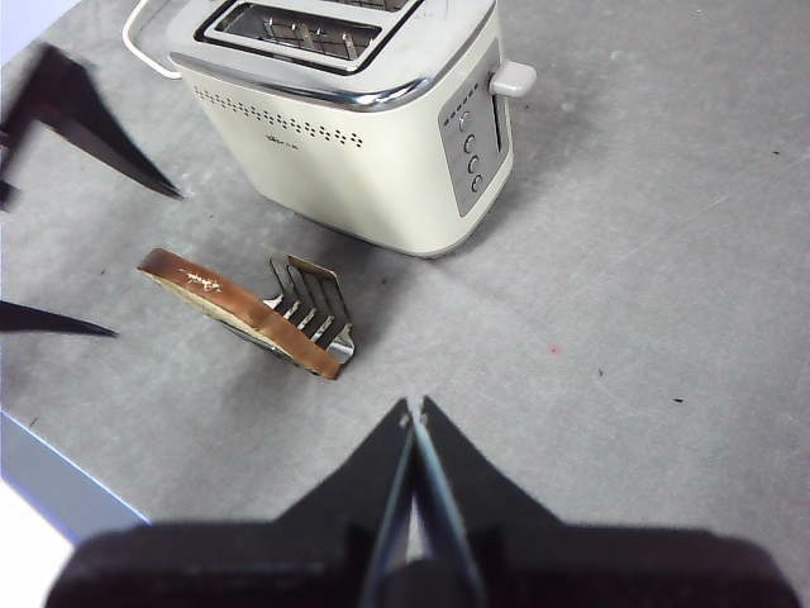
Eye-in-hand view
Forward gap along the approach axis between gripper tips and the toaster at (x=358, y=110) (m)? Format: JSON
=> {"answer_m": 0.271}
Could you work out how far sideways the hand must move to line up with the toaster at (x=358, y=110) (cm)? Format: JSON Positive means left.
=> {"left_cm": 3.5}
